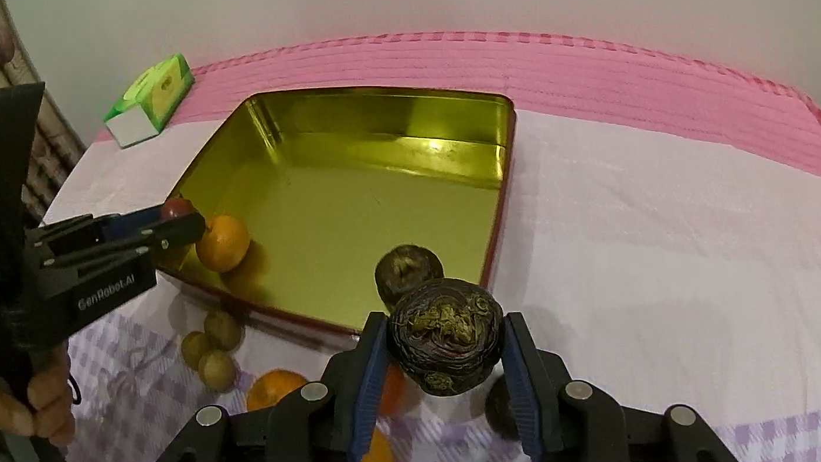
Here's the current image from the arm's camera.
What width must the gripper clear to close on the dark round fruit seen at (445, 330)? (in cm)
I'd estimate 3.7 centimeters.
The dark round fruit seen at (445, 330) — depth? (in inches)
Maybe 4.1 inches.
